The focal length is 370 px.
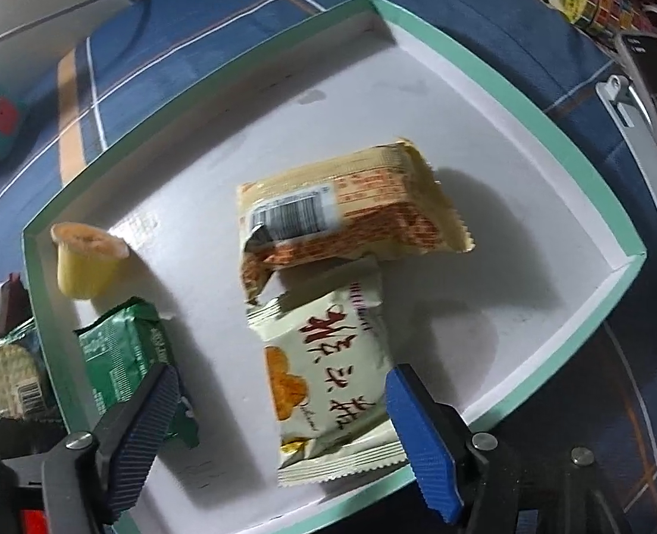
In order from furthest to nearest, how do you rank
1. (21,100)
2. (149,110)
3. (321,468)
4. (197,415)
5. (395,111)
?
(21,100), (149,110), (395,111), (197,415), (321,468)

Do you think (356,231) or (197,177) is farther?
(197,177)

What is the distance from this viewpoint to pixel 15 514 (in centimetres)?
4.2

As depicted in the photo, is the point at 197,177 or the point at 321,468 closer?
the point at 321,468

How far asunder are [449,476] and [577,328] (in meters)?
0.109

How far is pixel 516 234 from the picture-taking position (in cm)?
16.9

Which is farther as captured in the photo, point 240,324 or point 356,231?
point 240,324

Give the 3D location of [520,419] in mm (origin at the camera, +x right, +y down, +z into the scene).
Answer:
(92, 70, 144)

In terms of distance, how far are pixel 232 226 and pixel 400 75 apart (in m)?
0.141

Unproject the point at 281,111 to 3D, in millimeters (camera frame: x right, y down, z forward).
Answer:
(-26, -95, 209)

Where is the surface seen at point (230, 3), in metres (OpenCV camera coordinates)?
(-0.080, -0.240, 0.262)

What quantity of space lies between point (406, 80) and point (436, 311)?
0.142 metres

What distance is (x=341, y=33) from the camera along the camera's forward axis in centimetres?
21.1

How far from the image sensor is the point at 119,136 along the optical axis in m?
0.226

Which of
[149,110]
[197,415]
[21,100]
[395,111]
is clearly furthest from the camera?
[21,100]

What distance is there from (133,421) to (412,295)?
0.422 ft

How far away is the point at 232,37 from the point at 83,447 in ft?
0.945

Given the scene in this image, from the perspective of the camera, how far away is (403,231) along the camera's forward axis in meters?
0.142

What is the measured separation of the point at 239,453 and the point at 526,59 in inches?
11.99

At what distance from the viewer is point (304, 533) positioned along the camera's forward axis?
0.116 m

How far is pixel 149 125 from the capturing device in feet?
0.634

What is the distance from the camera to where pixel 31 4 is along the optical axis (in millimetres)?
218

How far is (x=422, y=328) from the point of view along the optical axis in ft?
0.533
